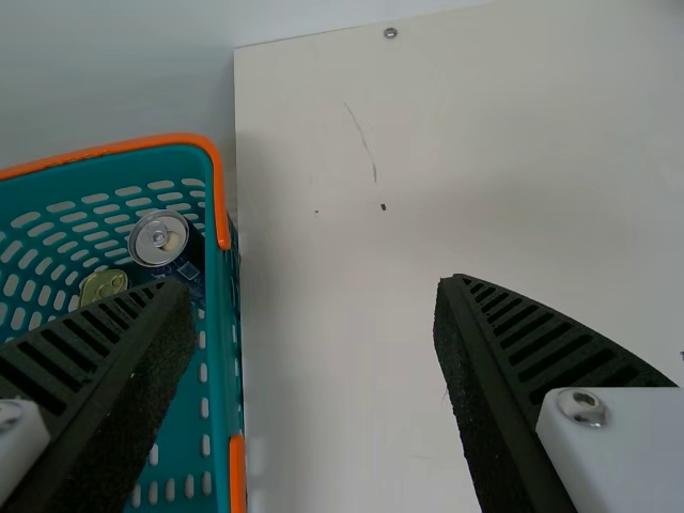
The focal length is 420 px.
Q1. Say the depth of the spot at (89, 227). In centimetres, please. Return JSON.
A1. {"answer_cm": 43.2}

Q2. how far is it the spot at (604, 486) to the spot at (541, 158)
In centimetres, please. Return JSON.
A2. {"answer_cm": 35.3}

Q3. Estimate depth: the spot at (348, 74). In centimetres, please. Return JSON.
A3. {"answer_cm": 42.0}

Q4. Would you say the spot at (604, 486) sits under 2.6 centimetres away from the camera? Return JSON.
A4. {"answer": false}

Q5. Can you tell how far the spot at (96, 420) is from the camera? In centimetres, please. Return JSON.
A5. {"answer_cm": 7.1}

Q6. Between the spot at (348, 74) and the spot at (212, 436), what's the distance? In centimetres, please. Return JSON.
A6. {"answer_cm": 34.7}

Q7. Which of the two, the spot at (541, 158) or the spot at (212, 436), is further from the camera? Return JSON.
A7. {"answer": "spot at (541, 158)"}

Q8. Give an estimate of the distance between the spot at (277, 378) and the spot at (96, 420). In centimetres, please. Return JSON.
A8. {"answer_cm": 25.0}

